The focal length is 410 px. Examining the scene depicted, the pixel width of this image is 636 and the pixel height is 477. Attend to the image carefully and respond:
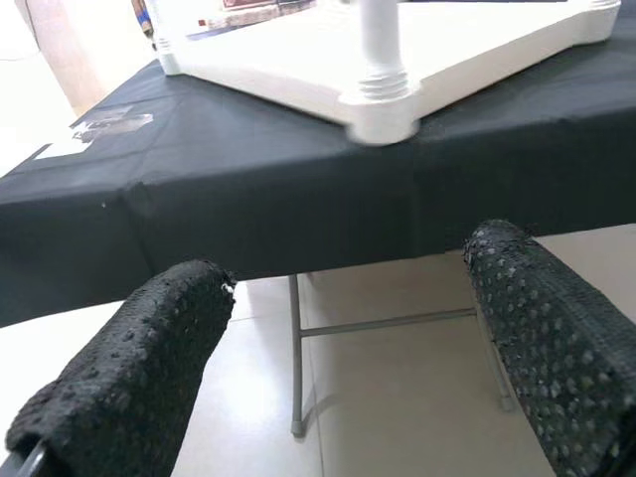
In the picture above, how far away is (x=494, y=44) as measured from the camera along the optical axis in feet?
1.08

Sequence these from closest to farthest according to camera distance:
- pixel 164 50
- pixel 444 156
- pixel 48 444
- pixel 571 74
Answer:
pixel 48 444
pixel 444 156
pixel 571 74
pixel 164 50

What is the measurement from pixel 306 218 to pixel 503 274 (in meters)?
0.21

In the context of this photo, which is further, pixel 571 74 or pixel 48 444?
pixel 571 74

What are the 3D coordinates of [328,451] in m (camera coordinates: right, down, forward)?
(0.012, 0.423, 0.780)

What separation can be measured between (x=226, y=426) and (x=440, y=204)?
2.485ft

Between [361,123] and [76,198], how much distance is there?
0.673 feet

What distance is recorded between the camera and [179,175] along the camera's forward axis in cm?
28.6

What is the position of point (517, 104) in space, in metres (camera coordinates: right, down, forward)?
(0.141, -0.093, 0.293)

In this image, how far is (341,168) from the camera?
0.894 feet

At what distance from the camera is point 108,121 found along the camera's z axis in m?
0.44

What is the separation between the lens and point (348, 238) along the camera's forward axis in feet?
0.94

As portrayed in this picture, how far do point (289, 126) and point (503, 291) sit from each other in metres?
0.28

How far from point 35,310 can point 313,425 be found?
25.14 inches

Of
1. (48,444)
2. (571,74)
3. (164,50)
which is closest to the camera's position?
(48,444)

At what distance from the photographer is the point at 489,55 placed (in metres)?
0.32

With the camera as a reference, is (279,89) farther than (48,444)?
Yes

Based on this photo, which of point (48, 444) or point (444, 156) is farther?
point (444, 156)

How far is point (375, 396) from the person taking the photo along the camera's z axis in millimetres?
840

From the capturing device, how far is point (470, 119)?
11.12 inches

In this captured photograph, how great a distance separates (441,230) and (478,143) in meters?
0.06

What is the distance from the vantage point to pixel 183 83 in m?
0.54

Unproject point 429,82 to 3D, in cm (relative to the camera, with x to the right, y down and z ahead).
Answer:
(7.5, -10.5, 28.4)
